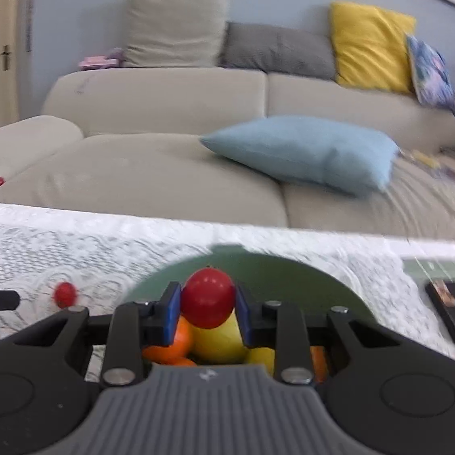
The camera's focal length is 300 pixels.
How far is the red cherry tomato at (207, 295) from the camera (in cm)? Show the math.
True size: about 2.8 cm
Edges: (207, 267), (207, 328)
Apparent size = 328 - 267 = 61 px
Depth = focal length * true size / apparent size = 300 * 2.8 / 61 = 13.8 cm
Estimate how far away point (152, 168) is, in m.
0.70
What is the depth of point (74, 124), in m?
1.16
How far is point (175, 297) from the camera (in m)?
0.12
